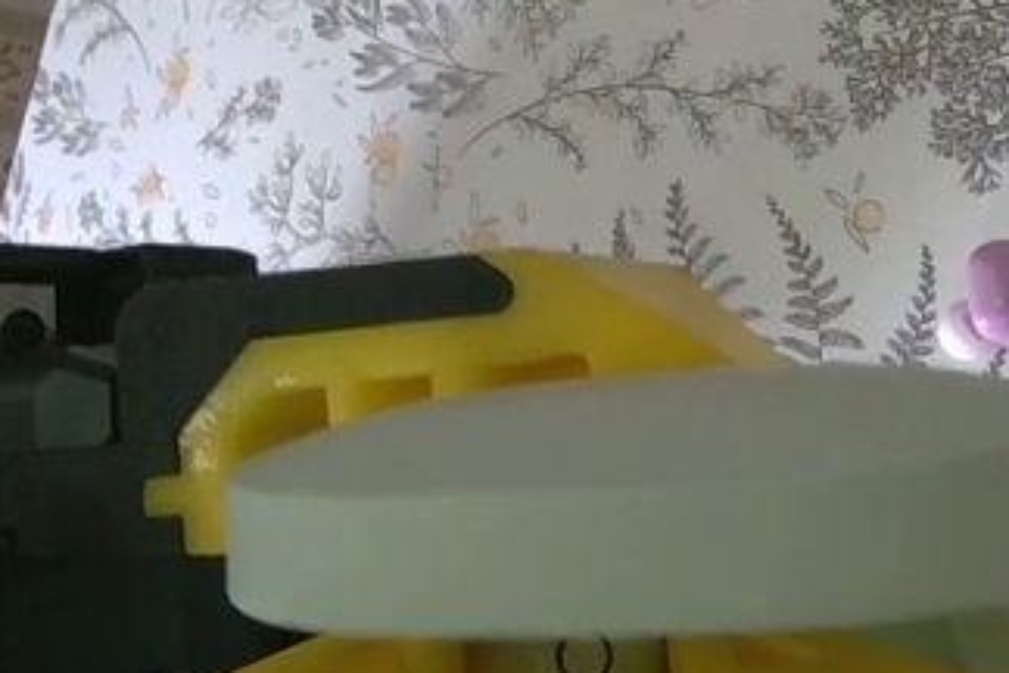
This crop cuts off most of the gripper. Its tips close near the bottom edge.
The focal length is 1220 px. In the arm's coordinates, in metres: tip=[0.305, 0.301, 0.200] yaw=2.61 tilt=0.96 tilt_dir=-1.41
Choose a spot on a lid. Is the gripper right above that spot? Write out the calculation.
Lid: at (829, 496)
Spot straight below the gripper: (566, 655)
Gap right in the image ≈ 0.033 m
Gap up in the image ≈ 0.011 m
Image right, in the arm's axes = (cos(yaw), sin(yaw)) = (cos(2.61), sin(2.61)) = (-0.862, 0.507)
Image up, in the arm's axes = (-sin(yaw), cos(yaw)) = (-0.507, -0.862)
Move = gap right × image right + gap up × image up = 0.033 × (-0.862, 0.507) + 0.011 × (-0.507, -0.862) = (-0.034, 0.007) m
Target = tip + move = (0.305, 0.301) + (-0.034, 0.007) = (0.271, 0.308) m
Distance to move = √((-0.034)² + 0.007²) = 0.035 m
Lined up (within 0.02 m)? 0.035 ≥ 0.02, so no
